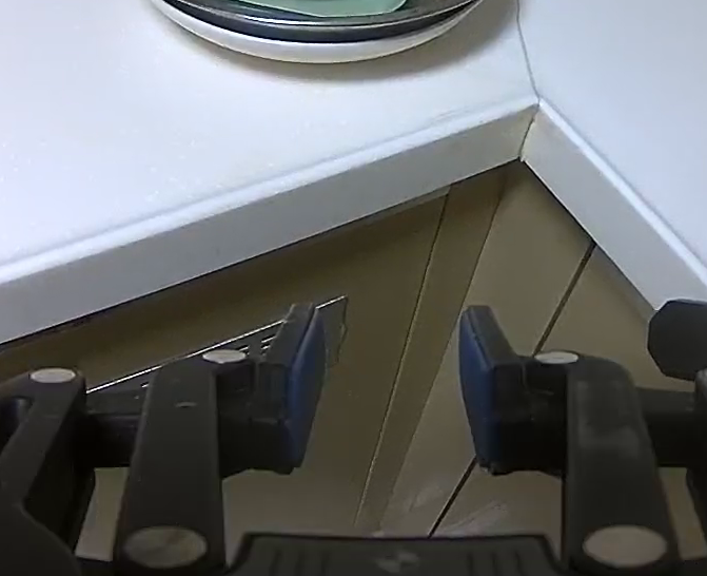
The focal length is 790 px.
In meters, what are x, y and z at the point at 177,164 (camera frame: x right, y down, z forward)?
(-0.076, -0.051, 0.326)

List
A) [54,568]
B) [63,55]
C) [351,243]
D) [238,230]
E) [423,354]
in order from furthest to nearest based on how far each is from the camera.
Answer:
[423,354] → [351,243] → [63,55] → [238,230] → [54,568]

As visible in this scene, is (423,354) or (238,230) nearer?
(238,230)

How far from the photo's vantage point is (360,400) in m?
0.612

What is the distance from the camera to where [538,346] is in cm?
50.2

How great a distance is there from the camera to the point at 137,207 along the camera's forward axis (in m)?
0.311

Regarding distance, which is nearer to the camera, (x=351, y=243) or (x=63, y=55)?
(x=63, y=55)

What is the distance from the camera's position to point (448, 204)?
0.446 meters

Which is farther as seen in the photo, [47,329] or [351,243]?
[351,243]

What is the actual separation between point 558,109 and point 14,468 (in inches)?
13.45

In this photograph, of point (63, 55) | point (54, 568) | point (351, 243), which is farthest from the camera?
point (351, 243)

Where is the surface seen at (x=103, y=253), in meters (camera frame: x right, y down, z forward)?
(-0.099, -0.011, 0.300)

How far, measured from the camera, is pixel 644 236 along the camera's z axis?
1.108 feet

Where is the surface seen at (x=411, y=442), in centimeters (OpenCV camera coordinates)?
(5.6, 15.5, 77.0)

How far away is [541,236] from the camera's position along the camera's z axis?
1.485ft

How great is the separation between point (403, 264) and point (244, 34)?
19.1 cm

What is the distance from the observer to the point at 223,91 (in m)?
0.355

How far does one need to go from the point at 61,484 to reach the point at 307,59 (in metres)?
0.291

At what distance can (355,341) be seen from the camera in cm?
52.4

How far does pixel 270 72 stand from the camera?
36.6 centimetres

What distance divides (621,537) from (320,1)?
1.158 feet

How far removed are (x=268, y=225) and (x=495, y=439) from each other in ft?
0.808

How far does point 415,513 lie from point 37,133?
671 millimetres
